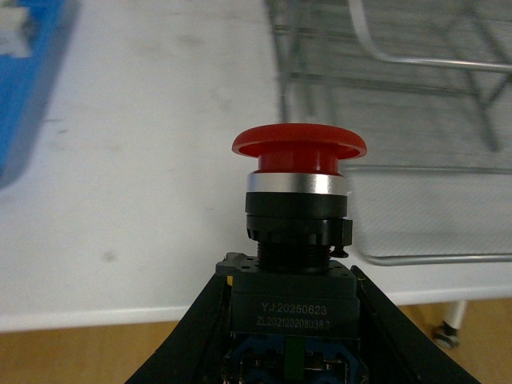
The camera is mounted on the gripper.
Would the blue plastic tray @ x=18, y=72 be on the left or right hand side of a person looking over the camera's shoulder?
Left
After spinning the image half a turn, is the blue plastic tray @ x=18, y=72 on the left-hand side?
No
